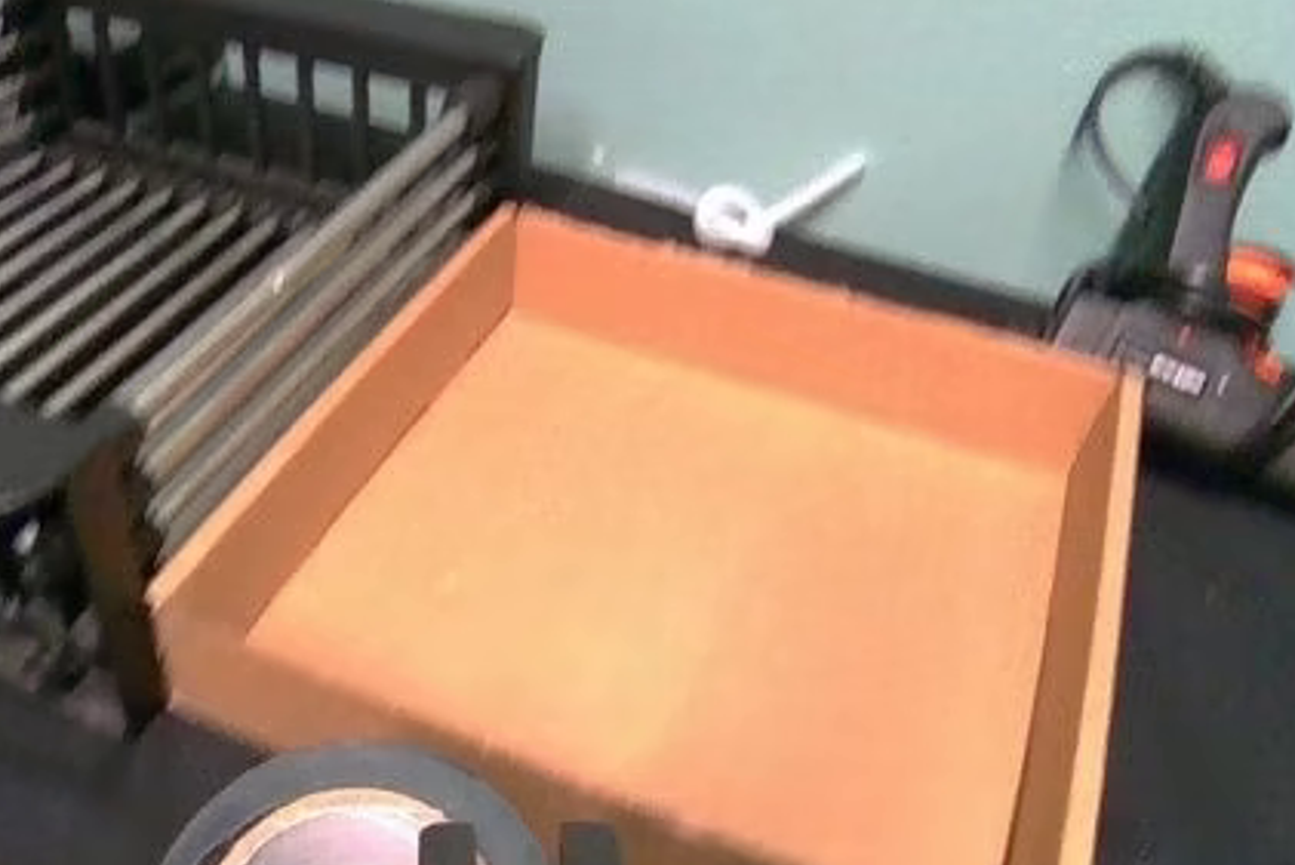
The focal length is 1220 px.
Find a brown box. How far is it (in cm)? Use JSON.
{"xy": [730, 558], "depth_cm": 34.1}
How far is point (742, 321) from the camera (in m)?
0.393
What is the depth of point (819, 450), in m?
0.378
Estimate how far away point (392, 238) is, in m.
0.356
